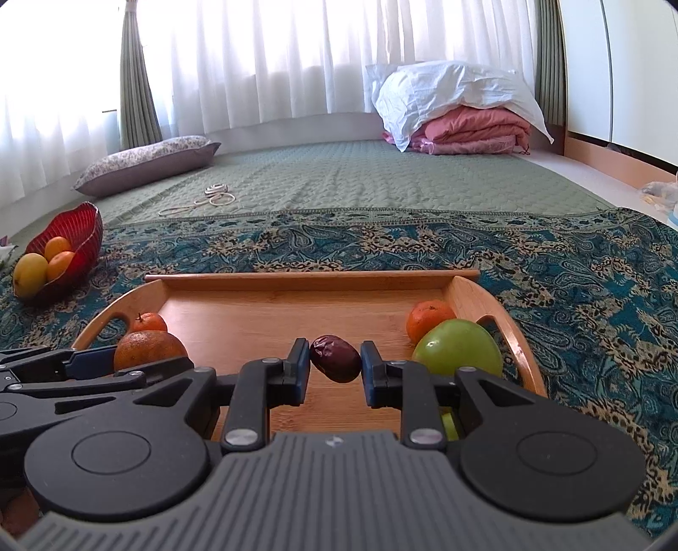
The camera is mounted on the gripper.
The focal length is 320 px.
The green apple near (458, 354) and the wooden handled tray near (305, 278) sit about 18.5 cm from each other.
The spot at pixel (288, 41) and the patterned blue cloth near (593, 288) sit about 159.3 cm from each other.
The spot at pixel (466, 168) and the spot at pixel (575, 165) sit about 62.3 cm from each other.
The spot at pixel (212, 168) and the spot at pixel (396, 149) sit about 76.3 cm from each other.
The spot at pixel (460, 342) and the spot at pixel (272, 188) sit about 68.2 cm from each other.
